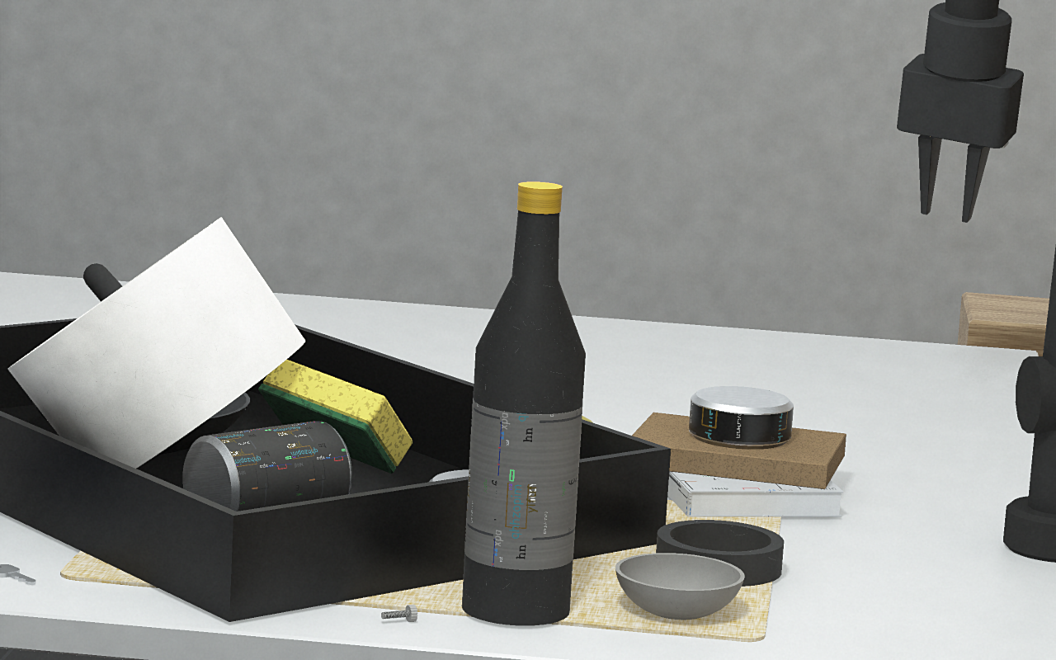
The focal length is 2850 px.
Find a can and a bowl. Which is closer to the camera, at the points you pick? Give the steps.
Can: pixel (741, 417), depth ≈ 231.3 cm
Bowl: pixel (679, 584), depth ≈ 204.6 cm
Comparison: 204.6 < 231.3
Closer: bowl
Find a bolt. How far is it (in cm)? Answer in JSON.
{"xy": [407, 613], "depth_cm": 196.2}
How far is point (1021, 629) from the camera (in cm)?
202.9
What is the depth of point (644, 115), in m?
5.532
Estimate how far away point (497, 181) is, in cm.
556.7
